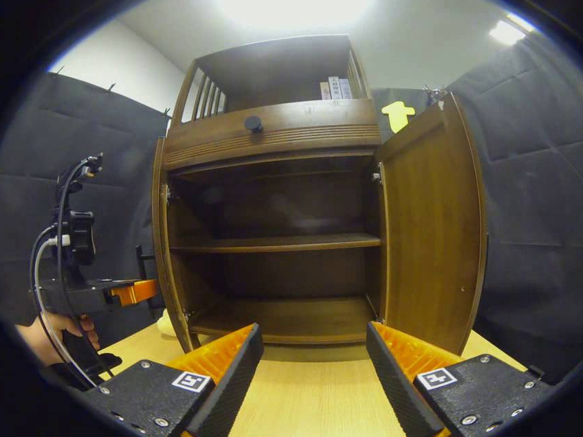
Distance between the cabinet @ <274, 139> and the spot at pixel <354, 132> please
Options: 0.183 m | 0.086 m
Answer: 0.183 m
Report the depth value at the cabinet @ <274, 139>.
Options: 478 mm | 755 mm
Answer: 478 mm
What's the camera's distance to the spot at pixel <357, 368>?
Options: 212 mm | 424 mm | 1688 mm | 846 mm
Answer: 424 mm
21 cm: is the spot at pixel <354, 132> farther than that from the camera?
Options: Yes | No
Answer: Yes
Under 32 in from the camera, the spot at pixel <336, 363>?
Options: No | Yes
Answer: Yes
